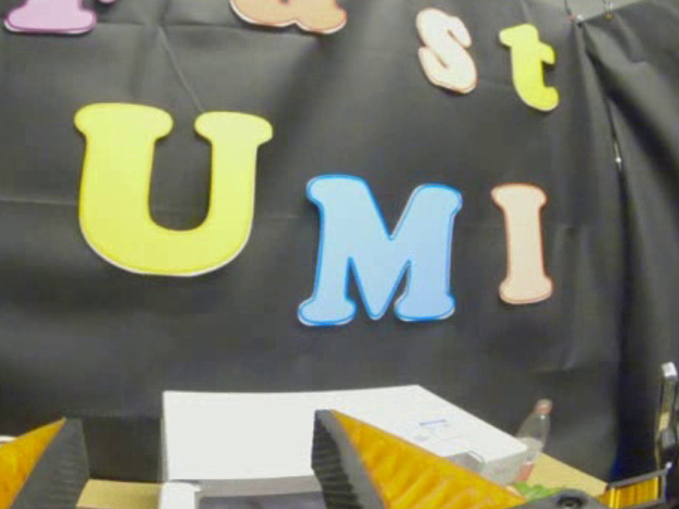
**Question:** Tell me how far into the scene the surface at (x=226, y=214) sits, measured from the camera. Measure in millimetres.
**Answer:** 801 millimetres

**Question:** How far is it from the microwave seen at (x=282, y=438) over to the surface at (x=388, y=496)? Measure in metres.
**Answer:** 0.467 metres

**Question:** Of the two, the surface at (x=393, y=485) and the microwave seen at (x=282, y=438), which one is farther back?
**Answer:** The microwave seen at (x=282, y=438)

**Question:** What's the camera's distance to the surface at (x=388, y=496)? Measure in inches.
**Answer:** 4.1 inches

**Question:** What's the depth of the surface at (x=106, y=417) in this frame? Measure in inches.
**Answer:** 27.4 inches

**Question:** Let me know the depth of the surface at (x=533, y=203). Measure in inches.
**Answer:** 44.3 inches

